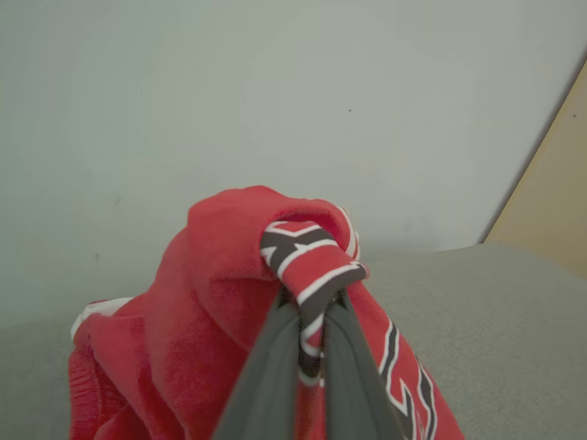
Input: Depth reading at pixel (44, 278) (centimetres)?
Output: roughly 43.7 cm
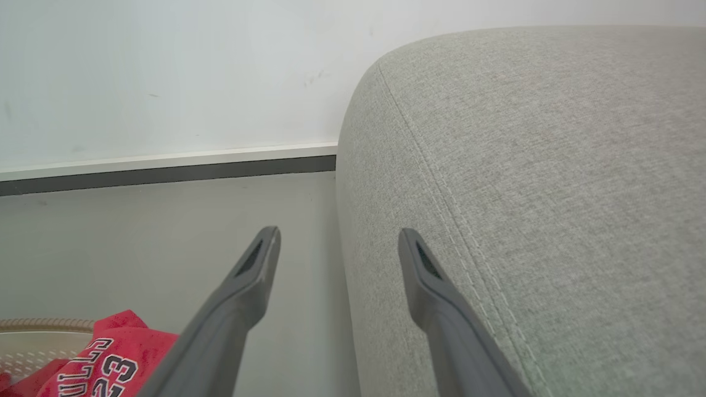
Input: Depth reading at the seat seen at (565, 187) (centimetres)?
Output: roughly 13.1 cm
